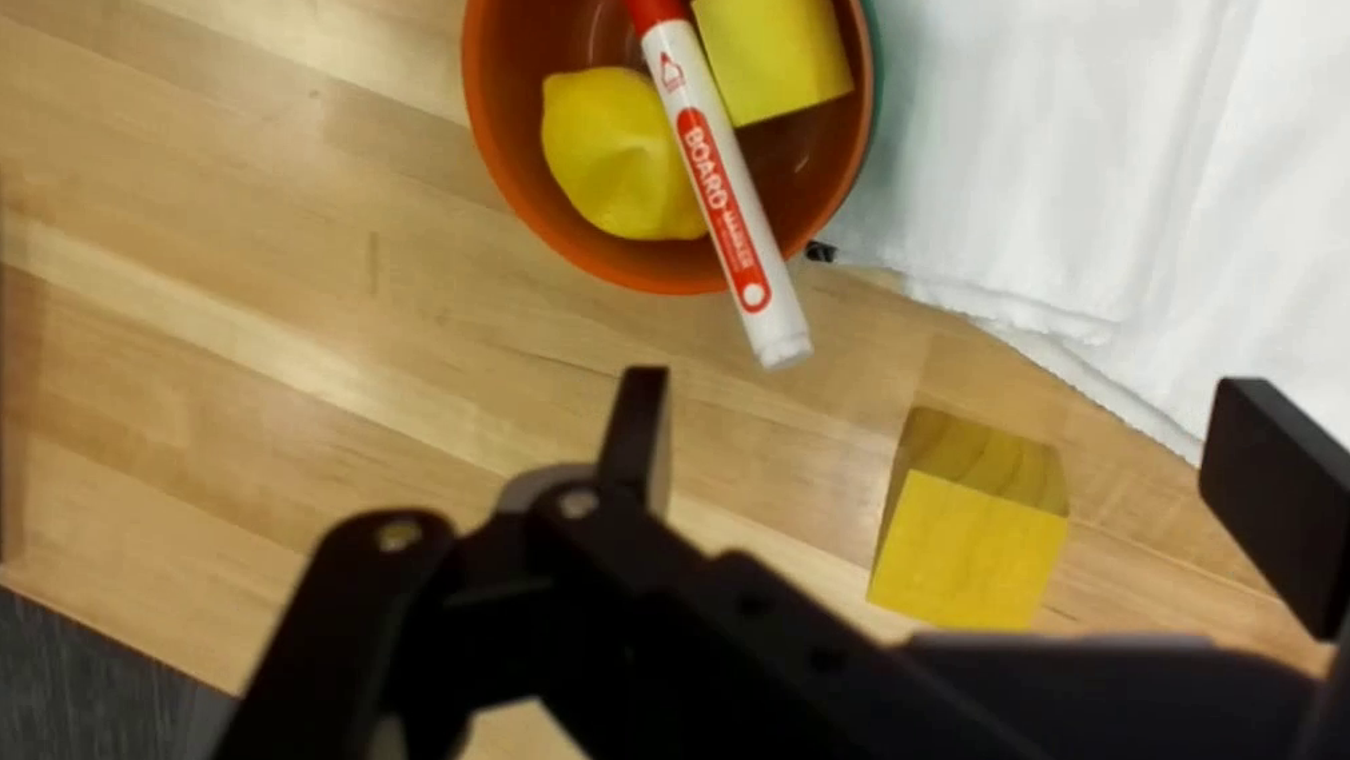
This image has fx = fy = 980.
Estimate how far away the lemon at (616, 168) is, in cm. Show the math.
True span ≈ 5.2 cm
Edge pixels: (580, 71), (643, 240)
Apparent span = √((643 - 580)² + (240 - 71)²) = 180 px
Depth = focal length × true span / apparent span = 980 × 5.2 / 180 = 28.3 cm
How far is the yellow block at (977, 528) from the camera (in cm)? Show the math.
True span ≈ 5.4 cm
Edge pixels: (886, 505), (1060, 549)
Apparent span = √((1060 - 886)² + (549 - 505)²) = 179 px
Depth = focal length × true span / apparent span = 980 × 5.4 / 179 = 29.6 cm
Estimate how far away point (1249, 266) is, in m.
0.307
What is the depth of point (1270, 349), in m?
0.313
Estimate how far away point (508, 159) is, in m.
0.290
